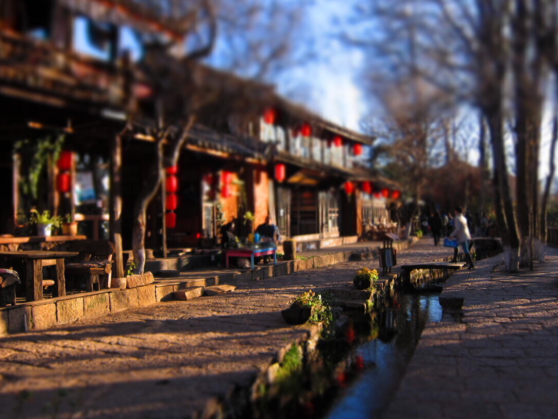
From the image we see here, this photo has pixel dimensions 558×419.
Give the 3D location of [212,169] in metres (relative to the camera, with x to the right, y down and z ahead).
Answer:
(-2.05, -1.23, 14.21)

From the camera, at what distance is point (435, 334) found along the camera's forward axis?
561cm

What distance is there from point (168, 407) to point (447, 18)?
10.1ft

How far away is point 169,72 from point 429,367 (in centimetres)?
363

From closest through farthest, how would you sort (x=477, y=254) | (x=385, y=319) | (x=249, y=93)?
(x=249, y=93) < (x=385, y=319) < (x=477, y=254)

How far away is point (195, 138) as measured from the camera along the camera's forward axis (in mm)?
11110

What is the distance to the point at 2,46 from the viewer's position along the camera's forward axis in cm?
416

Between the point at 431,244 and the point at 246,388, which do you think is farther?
the point at 431,244

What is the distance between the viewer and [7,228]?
1009cm

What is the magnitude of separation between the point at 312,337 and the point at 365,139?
629 inches

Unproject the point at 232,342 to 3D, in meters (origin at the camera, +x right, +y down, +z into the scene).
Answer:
(-0.54, 1.54, 5.30)

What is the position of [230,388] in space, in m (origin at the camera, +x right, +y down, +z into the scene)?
(-0.40, 1.47, 3.75)

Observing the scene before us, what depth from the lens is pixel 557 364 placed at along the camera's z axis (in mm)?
4350

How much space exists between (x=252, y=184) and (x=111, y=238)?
7.78 meters

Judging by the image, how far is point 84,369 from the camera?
4299 mm

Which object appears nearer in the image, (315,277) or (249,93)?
(249,93)

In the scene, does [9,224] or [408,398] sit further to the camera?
[9,224]

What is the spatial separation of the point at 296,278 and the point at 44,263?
19.3 feet

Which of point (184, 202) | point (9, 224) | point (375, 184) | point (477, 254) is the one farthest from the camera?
point (375, 184)

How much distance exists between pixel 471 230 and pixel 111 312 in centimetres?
2790

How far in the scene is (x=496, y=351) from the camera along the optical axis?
4.85 meters

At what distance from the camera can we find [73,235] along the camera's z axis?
1012 cm

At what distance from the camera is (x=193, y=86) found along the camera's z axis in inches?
147
